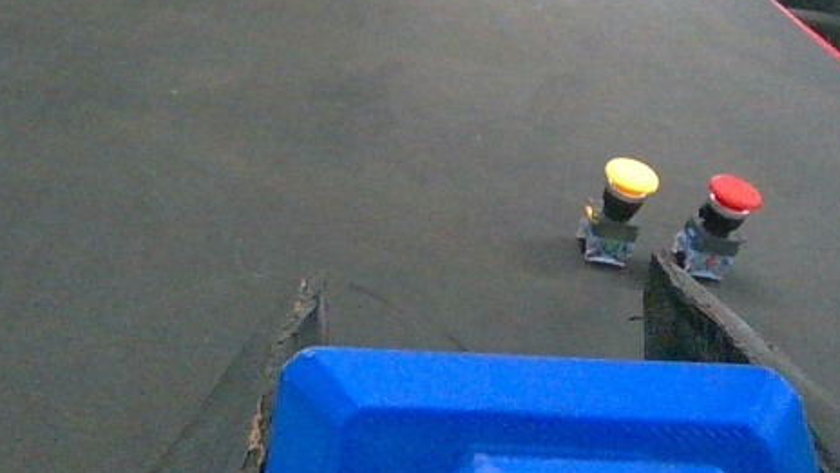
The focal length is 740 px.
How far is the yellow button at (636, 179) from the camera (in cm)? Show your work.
Actual span ≈ 3.8 cm
Edge pixels: (606, 165), (655, 189)
Apparent span = √((655 - 606)² + (189 - 165)²) = 55 px
Distance from the camera = focal length · actual span / apparent span = 740 · 3.8 / 55 = 51.1 cm
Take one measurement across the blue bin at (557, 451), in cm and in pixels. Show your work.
Actual span ≈ 4.8 cm
Edge pixels: (270, 451), (811, 451)
Apparent span = 811 - 270 = 541 px
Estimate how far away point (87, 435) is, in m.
0.36
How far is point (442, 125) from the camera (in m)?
0.70
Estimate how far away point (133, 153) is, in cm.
56.8
